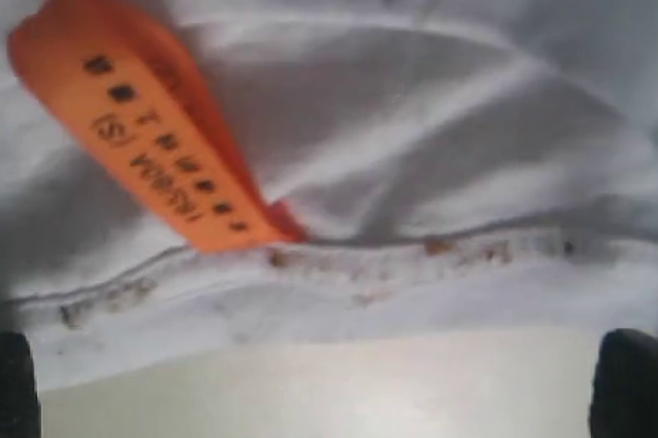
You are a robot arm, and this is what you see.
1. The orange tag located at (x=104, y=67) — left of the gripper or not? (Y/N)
Y.
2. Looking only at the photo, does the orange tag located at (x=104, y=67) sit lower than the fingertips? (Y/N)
N.
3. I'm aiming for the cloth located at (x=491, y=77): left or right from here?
From what I can see, right.
